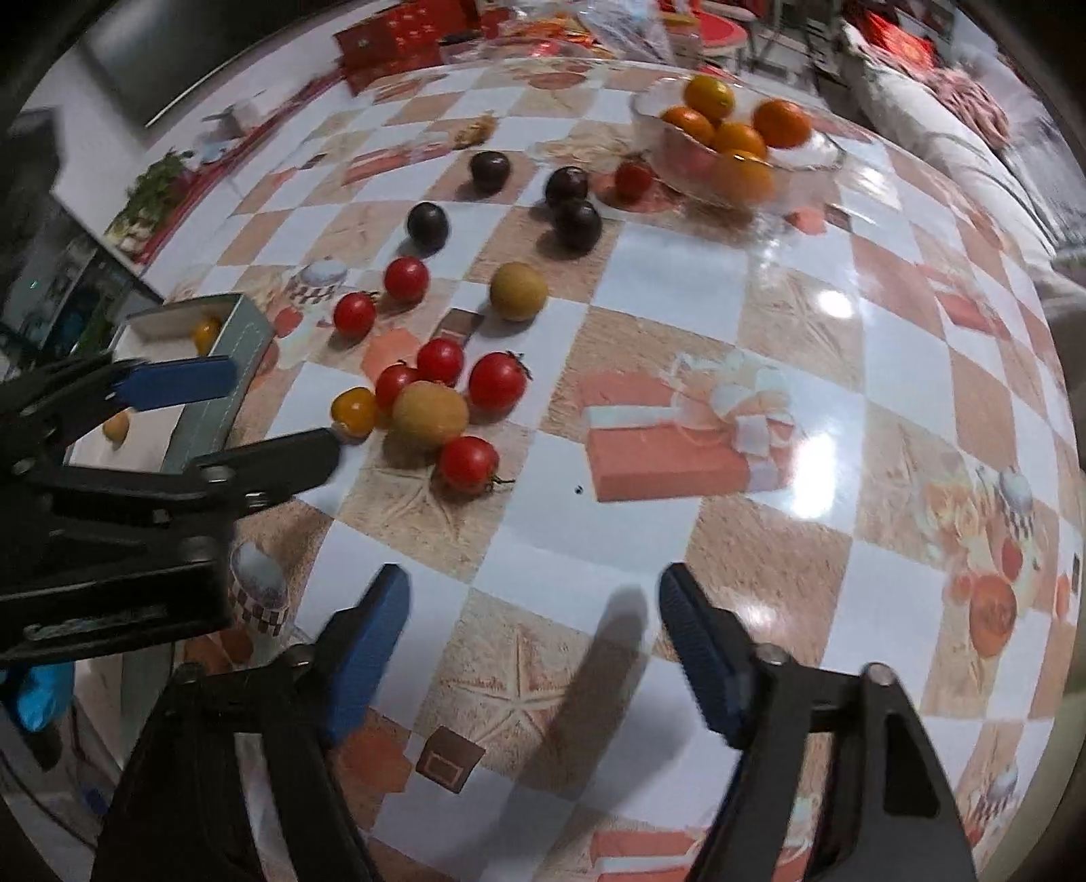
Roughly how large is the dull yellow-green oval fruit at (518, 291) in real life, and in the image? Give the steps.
Real size ~ 2.4 cm
Edge pixels: (489, 291), (548, 291)
Size in the image = 548 - 489 = 59 px
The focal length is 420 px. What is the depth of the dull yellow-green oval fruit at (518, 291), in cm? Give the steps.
Depth = focal length * real size / size in the image = 420 * 2.4 / 59 = 17.1 cm
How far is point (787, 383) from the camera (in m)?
0.150
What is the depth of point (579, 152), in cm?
22.0
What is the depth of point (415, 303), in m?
0.192
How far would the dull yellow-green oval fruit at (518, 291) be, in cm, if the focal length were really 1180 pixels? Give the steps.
Depth = focal length * real size / size in the image = 1180 * 2.4 / 59 = 48.0 cm
